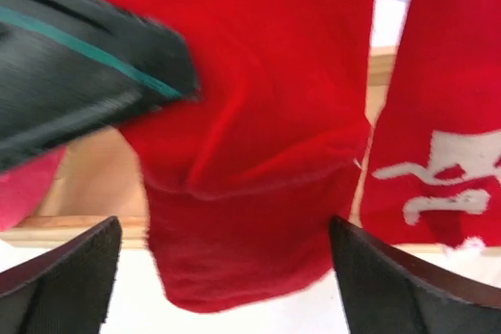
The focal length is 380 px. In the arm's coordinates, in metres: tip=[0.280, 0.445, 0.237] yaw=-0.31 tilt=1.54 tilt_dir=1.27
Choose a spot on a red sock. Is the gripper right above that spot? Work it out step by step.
Red sock: at (453, 176)
Going straight down, the gripper lands at: (223, 227)
Error right in the image ≈ 0.100 m
Error up in the image ≈ 0.026 m
Image right, in the arm's axes = (cos(yaw), sin(yaw)) = (cos(-0.31), sin(-0.31)) = (0.952, -0.305)
Image up, in the arm's axes = (-sin(yaw), cos(yaw)) = (0.305, 0.952)
Move = error right × image right + error up × image up = 0.100 × (0.952, -0.305) + 0.026 × (0.305, 0.952) = (0.103, -0.006) m
Goal = tip + move = (0.280, 0.445) + (0.103, -0.006) = (0.383, 0.439) m
Length of the move = √(0.103² + (-0.006)²) = 0.103 m
Lined up (within 0.02 m)? 0.103 ≥ 0.02, so no
